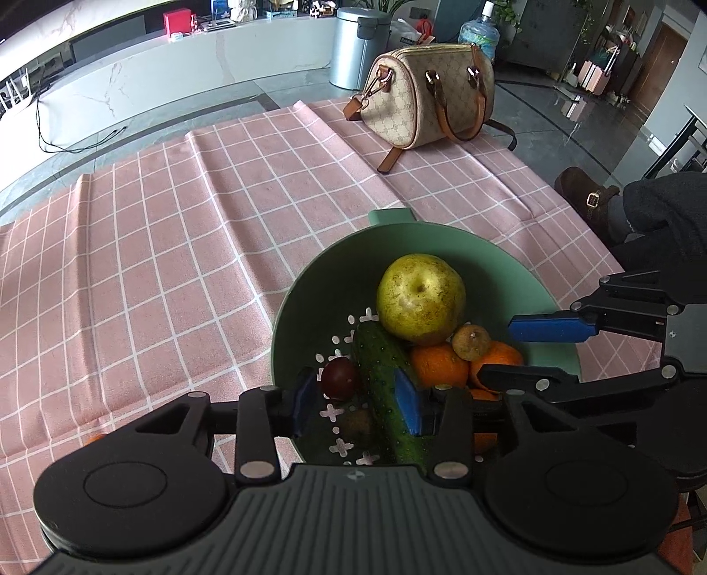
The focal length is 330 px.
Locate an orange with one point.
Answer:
(93, 439)

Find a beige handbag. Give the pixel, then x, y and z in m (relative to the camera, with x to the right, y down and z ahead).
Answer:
(431, 93), at (0.096, -0.255, 0.354)

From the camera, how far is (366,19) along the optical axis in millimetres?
1013

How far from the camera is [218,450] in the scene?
7.88 inches

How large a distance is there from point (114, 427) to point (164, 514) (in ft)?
0.72

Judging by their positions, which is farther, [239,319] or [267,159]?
[267,159]

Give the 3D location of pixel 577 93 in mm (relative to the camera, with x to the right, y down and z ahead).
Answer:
(2372, -2150, 2424)

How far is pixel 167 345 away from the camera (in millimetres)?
232

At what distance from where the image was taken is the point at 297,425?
0.10 m

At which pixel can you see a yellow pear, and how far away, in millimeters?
(420,299), 198 millimeters

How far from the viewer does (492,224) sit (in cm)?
35.5

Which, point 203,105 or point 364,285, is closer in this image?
point 364,285

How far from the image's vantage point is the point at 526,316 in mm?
184

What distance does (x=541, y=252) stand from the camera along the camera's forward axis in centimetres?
34.0

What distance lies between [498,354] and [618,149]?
2933 mm

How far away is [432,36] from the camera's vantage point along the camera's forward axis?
1.80 m

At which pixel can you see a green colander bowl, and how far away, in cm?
(442,239), 22.8 cm

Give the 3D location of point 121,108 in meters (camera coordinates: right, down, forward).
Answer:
(-1.044, -0.835, 1.012)

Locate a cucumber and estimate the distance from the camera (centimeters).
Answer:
(382, 367), 20.4 centimeters

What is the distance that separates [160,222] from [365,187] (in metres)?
0.23

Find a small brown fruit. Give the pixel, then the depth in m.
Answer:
(472, 342), 0.209 m

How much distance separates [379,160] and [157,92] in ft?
4.48

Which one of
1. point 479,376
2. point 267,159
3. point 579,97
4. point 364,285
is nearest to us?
point 479,376
